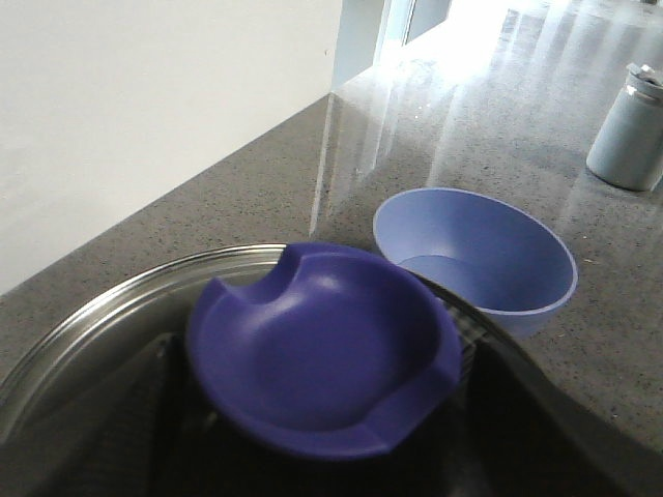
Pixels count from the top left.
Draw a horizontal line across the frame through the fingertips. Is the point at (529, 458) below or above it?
below
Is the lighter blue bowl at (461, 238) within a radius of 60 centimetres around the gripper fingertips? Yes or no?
yes
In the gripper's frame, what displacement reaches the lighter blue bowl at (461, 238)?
11.8 centimetres to the right, 9.3 centimetres down and 31.5 centimetres forward
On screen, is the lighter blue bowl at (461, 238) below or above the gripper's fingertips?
above
